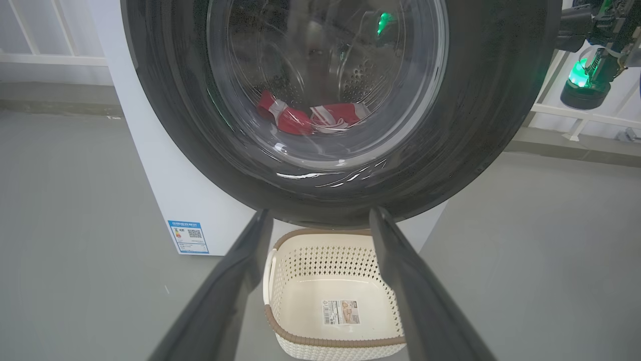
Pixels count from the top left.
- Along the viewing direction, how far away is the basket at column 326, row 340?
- From the look of it, the basket at column 326, row 340 is 0.344 meters from the camera.
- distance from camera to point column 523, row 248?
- Seen from the camera, point column 523, row 248 lies at a depth of 0.726 meters.
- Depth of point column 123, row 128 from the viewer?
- From the look of it, point column 123, row 128 is 1.042 meters from the camera.
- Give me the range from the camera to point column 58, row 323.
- In camera coordinates, point column 58, row 323 has a depth of 0.445 meters.
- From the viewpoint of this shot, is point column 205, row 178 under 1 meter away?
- yes
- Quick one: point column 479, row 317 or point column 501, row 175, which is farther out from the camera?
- Between point column 501, row 175 and point column 479, row 317, the more distant from the lens is point column 501, row 175.
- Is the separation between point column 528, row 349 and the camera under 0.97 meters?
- yes
